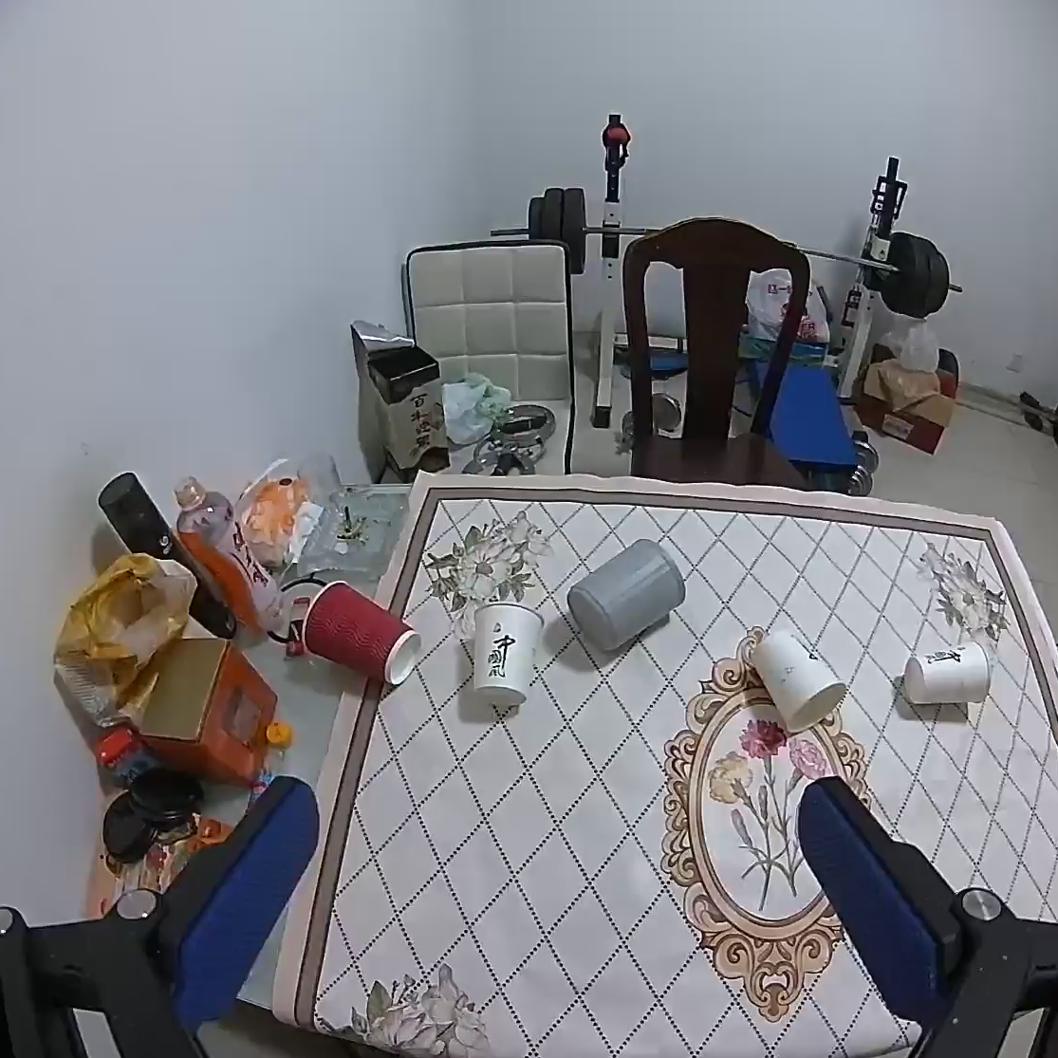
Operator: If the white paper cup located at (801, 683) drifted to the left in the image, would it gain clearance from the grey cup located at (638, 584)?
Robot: no
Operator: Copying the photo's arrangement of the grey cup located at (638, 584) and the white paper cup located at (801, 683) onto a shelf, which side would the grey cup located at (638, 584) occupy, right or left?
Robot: left
